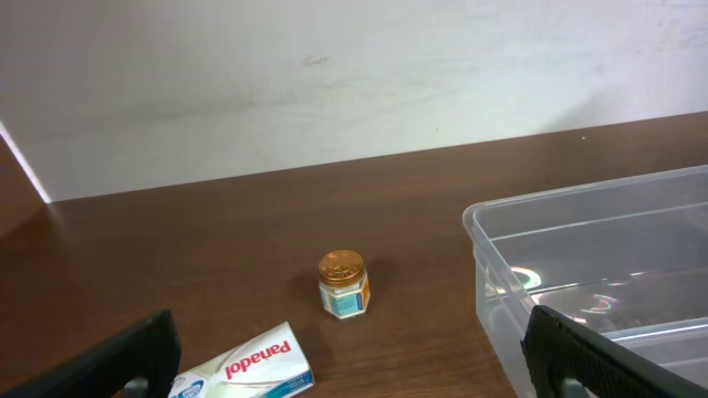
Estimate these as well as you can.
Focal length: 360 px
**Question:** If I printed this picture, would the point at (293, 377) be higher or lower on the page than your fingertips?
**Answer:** In the picture, the point at (293, 377) appears lower than the fingertips.

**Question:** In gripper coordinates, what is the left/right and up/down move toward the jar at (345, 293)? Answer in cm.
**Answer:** Shift 0.7 cm to the left and 13.5 cm down.

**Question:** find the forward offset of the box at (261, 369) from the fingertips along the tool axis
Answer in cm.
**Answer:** That'd be 10.7 cm.

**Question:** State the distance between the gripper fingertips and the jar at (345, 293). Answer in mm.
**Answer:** Around 217 mm to the jar at (345, 293).

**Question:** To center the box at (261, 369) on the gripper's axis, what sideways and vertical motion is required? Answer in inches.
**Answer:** The sideways and vertical offset from the gripper's axis to the box at (261, 369) is 2.6 in to the left and 6.0 in down.

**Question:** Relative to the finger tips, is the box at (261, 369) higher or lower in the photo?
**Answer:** The box at (261, 369) is lower in the photo.

